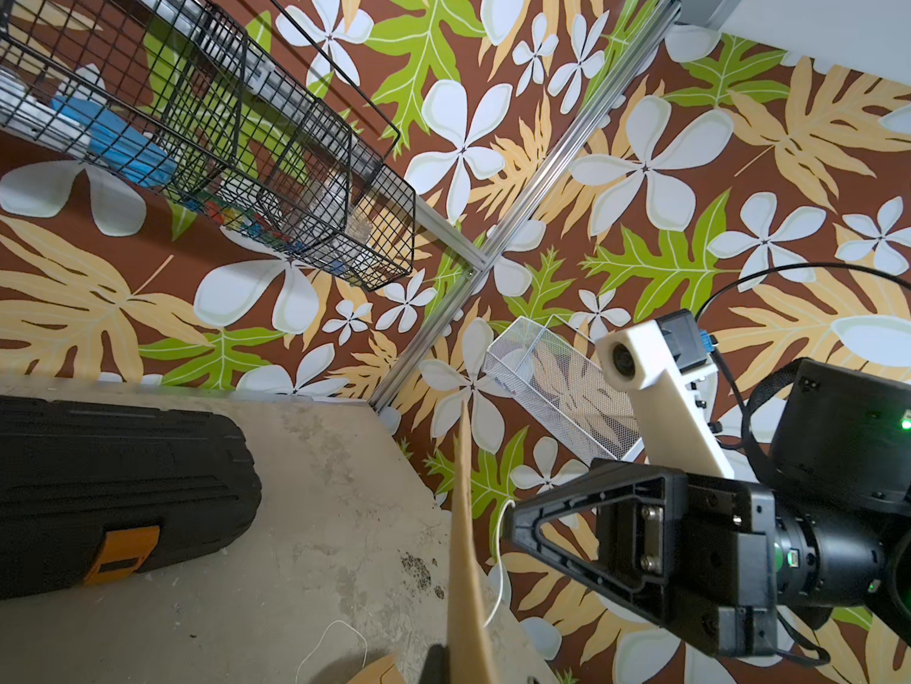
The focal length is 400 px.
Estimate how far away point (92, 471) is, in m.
0.310
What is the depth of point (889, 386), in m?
0.199
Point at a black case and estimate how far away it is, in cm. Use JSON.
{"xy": [15, 476], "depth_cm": 27.3}
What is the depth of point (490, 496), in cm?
75.1
